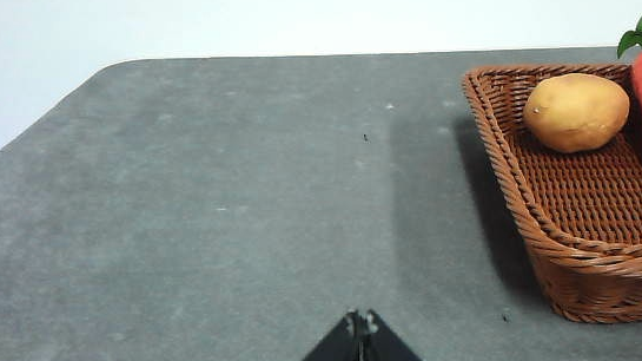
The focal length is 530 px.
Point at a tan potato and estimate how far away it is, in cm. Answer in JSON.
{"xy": [573, 112], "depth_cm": 40.5}
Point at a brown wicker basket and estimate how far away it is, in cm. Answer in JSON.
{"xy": [626, 249], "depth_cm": 24.4}
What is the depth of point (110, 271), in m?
0.341
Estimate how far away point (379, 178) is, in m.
0.440
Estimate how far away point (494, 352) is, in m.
0.281
